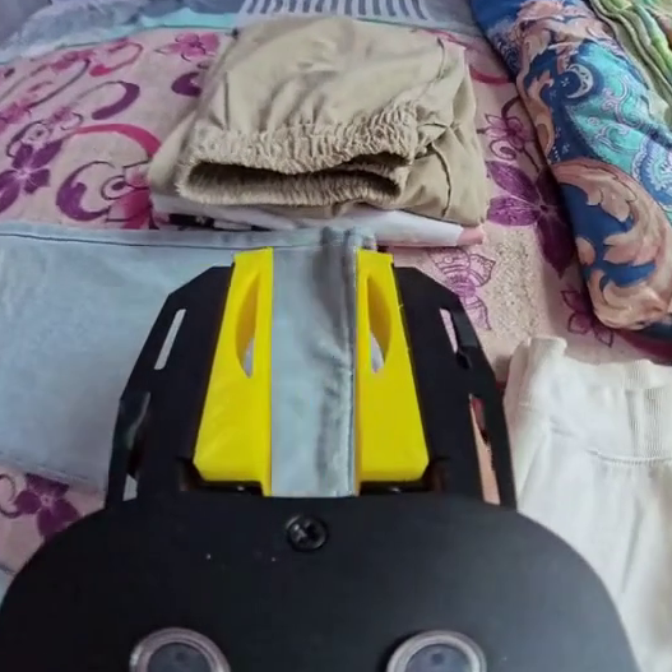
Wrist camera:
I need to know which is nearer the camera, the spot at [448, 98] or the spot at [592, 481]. Looking at the spot at [448, 98] and the spot at [592, 481], what sits nearer the lens is the spot at [592, 481].
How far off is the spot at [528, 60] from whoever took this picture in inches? The spot at [528, 60] sits 13.2 in from the camera.
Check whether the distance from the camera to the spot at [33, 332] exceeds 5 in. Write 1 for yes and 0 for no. 1
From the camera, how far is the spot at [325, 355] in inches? The camera is separated from the spot at [325, 355] by 9.8 in.
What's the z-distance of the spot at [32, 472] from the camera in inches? In camera coordinates, the spot at [32, 472] has a depth of 8.3 in.
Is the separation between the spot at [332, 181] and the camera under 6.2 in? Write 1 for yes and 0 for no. 0
